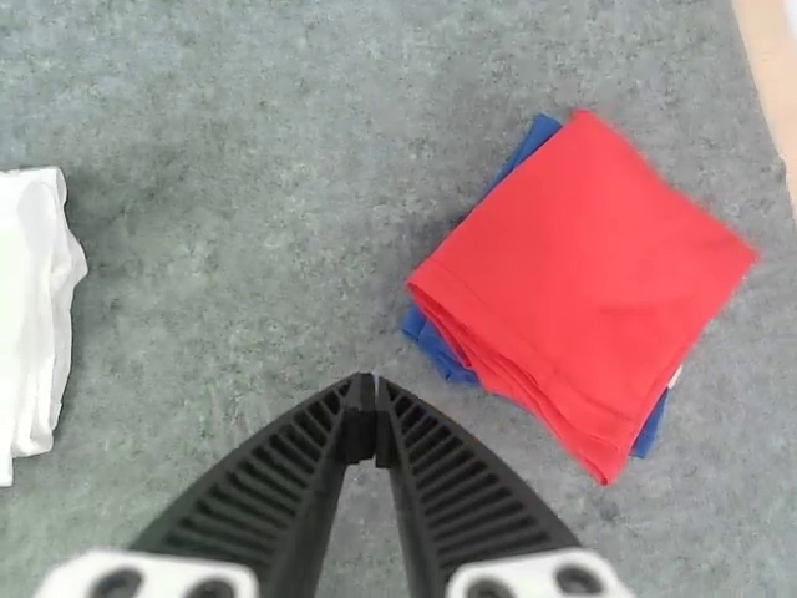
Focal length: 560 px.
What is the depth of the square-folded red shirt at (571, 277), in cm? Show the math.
Real span ≈ 14.3 cm
Endpoints: (482, 201), (676, 368)
Span in the image = √((676 − 482)² + (368 − 201)²) = 256 px
Distance from the camera = focal length × real span / span in the image = 560 × 14.3 / 256 = 31.3 cm
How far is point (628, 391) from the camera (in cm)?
30.4
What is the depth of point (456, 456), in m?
0.104
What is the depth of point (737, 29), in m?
0.417
